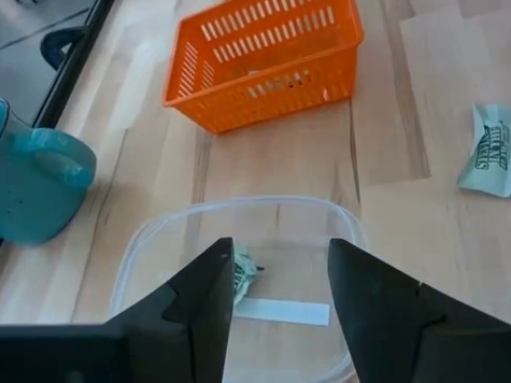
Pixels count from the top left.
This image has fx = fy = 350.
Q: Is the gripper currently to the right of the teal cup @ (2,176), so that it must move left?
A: Yes.
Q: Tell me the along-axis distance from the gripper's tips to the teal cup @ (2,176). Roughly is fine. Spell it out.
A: One hundred sixty-three millimetres.
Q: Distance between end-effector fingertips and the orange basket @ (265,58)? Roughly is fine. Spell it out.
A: Two hundred sixty-nine millimetres.
